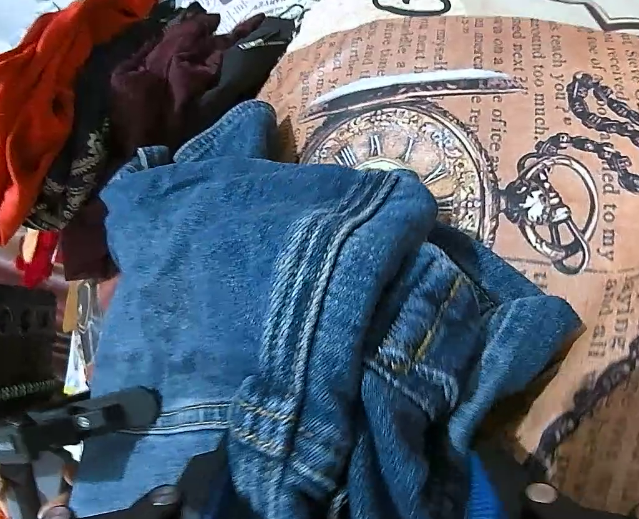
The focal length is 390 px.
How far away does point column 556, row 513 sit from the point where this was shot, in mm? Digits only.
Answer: 55
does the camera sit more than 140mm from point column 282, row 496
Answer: no
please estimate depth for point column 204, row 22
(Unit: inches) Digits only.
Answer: 12.1
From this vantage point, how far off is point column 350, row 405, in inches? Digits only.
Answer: 3.4
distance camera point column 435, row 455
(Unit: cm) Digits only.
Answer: 9.1
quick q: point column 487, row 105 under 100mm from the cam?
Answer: no
